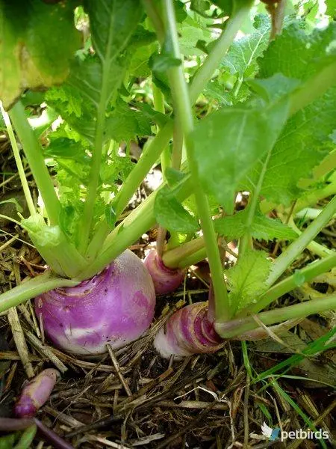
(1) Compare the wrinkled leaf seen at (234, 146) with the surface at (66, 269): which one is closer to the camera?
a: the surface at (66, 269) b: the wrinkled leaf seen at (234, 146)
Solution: b
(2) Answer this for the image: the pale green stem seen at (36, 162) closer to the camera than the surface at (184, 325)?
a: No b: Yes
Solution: b
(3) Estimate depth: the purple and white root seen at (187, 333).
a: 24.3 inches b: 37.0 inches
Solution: a
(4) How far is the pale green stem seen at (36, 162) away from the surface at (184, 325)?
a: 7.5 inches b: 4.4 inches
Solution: a
